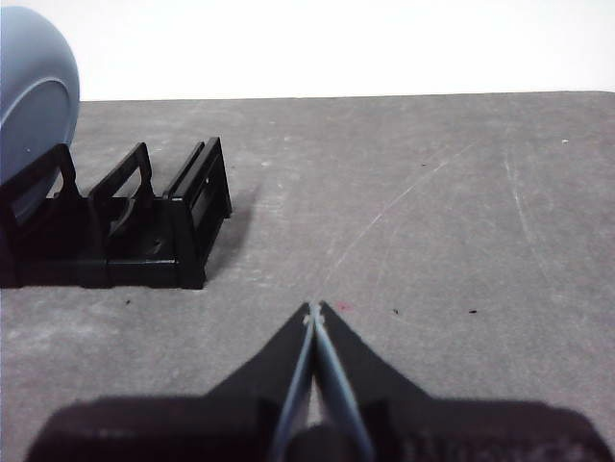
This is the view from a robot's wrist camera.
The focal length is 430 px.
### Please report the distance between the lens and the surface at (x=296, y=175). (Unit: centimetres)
The camera is 49.4 cm from the surface at (x=296, y=175).

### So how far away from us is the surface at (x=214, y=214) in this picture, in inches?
Close to 15.4 in.

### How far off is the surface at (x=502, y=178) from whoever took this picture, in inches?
It's about 18.4 in away.

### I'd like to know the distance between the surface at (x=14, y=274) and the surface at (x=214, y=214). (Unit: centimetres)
Around 15.9 cm.

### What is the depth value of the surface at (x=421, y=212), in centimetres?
About 41.5 cm.

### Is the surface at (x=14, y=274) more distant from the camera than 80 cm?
No

